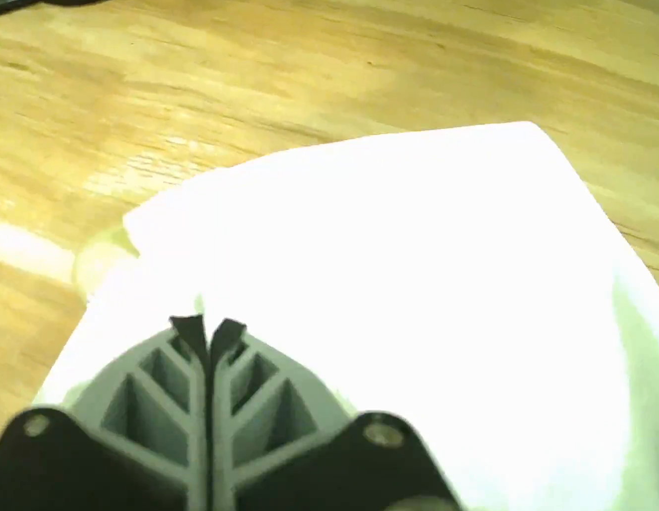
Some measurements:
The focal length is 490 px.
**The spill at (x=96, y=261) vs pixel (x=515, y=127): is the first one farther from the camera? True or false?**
False

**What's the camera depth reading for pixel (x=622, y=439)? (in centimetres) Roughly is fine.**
13 cm

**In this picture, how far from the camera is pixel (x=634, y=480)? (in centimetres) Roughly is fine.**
12 cm

